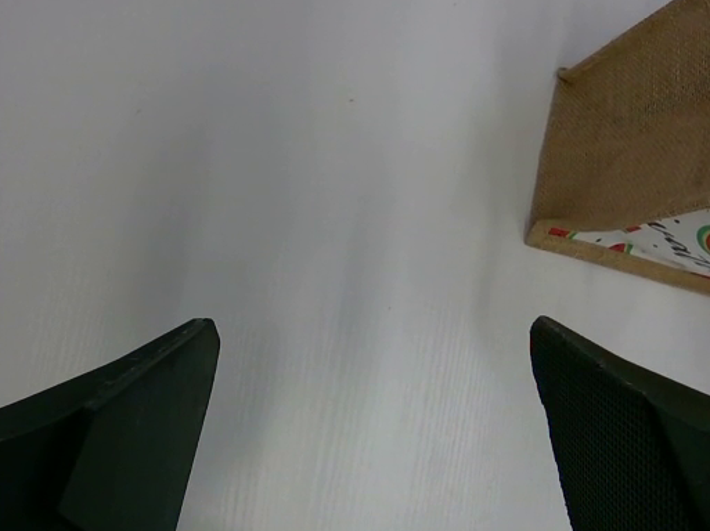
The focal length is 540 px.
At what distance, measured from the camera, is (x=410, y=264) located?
36.8cm

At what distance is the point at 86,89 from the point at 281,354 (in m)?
0.20

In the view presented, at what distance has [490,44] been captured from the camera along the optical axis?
15.49 inches

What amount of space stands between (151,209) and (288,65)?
131 millimetres

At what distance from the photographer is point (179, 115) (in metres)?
0.34

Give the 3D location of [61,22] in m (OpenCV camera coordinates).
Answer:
(-0.181, -0.150, 0.333)

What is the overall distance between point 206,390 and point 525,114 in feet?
1.09

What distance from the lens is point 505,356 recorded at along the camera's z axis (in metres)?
0.38

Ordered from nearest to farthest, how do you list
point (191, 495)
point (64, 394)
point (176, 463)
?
point (64, 394) → point (176, 463) → point (191, 495)

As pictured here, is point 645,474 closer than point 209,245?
Yes

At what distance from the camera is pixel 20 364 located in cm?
31.6

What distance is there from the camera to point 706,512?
0.07 metres

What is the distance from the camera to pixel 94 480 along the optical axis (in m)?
0.09

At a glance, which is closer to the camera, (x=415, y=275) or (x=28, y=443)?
(x=28, y=443)

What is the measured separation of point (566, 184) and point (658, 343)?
14.8cm

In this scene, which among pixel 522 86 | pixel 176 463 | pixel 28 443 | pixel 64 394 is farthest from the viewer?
pixel 522 86

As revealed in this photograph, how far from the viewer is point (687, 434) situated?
0.07 meters

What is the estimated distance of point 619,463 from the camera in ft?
0.31

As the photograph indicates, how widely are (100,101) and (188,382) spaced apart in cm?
27.0

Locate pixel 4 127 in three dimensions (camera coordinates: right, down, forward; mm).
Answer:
(-209, -82, 323)

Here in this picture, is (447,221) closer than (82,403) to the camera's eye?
No

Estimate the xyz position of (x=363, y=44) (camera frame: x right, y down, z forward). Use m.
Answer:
(0.006, -0.153, 0.372)
